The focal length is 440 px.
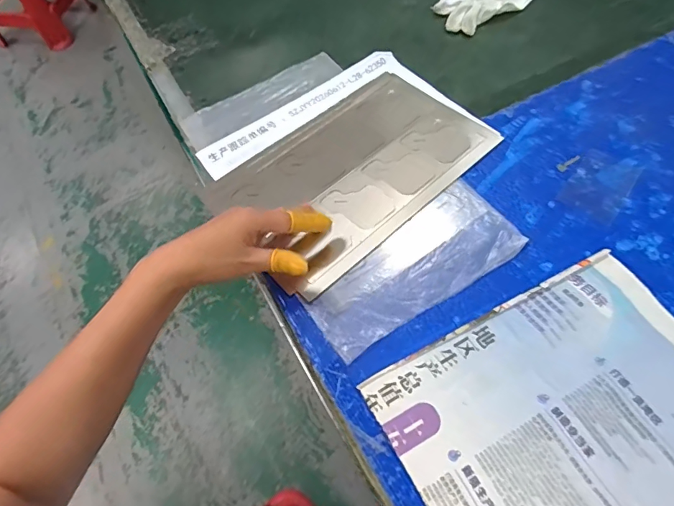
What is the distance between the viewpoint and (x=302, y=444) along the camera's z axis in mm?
1073

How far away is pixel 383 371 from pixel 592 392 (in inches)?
6.79

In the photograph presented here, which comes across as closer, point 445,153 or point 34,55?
point 445,153

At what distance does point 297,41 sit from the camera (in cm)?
64.7

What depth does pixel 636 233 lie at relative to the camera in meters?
0.437

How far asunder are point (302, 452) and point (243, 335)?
1.124ft

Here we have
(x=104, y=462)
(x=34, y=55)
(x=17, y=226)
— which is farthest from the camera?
(x=34, y=55)

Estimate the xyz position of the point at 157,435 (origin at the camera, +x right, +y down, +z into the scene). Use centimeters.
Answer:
(-45.1, 46.0, 110.5)

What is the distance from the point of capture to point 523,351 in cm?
38.2

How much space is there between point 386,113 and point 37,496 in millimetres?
501

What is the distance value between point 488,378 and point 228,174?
0.354 m

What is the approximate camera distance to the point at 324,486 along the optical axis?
1.016 m

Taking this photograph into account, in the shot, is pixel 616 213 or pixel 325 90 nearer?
pixel 616 213

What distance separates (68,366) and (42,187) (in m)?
1.520

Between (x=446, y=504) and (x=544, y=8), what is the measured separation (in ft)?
2.140

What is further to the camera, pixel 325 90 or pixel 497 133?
pixel 325 90

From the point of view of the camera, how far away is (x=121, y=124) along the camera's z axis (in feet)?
5.616

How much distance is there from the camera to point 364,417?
1.208 ft

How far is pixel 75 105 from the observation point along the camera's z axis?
1.824 m

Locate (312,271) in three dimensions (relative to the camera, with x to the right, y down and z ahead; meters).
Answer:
(-0.024, 0.018, 0.437)

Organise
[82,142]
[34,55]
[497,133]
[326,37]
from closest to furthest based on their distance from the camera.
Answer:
[497,133] < [326,37] < [82,142] < [34,55]

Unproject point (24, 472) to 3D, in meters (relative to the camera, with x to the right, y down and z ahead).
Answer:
(-0.224, 0.157, 0.315)

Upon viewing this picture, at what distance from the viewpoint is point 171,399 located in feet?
3.758
